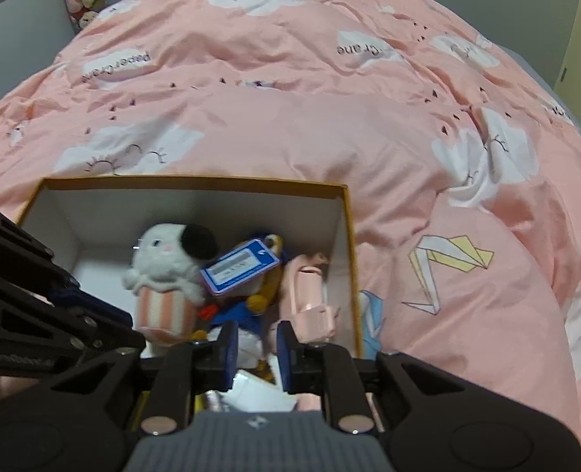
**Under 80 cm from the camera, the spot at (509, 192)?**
yes

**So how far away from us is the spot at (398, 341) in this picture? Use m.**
0.271 m

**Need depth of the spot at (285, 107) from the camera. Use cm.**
43.5 cm

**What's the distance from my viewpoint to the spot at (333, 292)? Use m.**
0.292 m

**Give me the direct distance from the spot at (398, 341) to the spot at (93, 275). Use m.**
0.327 m

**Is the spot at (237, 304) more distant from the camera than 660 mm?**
no

